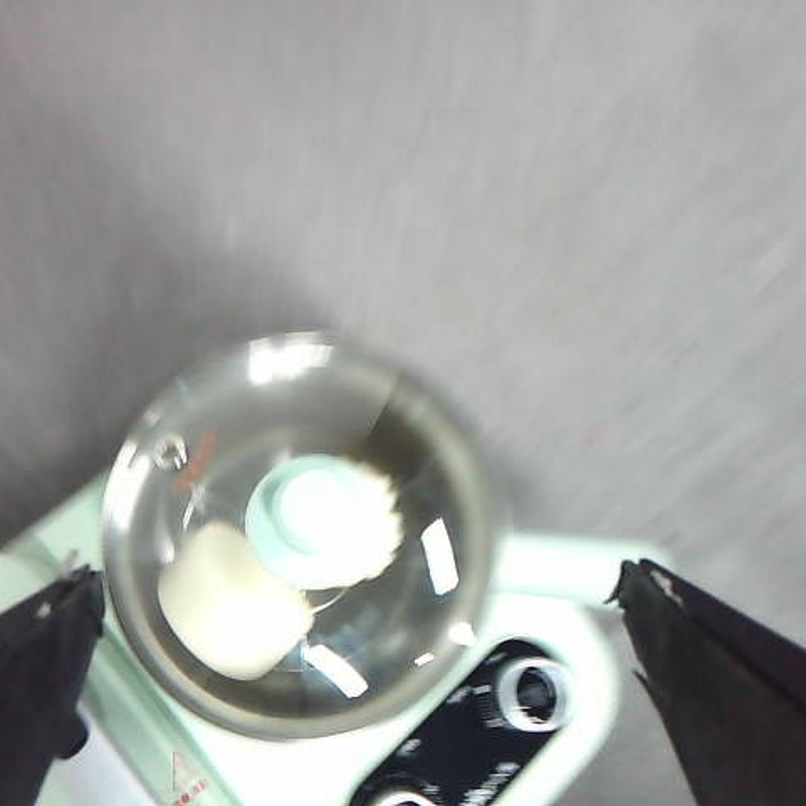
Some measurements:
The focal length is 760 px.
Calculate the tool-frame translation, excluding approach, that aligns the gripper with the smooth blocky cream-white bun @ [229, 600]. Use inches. Go 2.2 inches to the left and 4.3 inches down.
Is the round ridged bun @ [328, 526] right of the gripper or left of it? That's left.
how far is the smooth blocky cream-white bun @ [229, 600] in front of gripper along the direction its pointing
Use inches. The smooth blocky cream-white bun @ [229, 600]: 6.0 inches.
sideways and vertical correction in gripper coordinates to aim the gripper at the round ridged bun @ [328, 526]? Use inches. The alignment correction needed for the round ridged bun @ [328, 526] in the end effector's frame is 0.5 inches to the left and 2.3 inches down.
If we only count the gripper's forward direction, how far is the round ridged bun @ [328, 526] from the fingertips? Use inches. Approximately 4.8 inches.
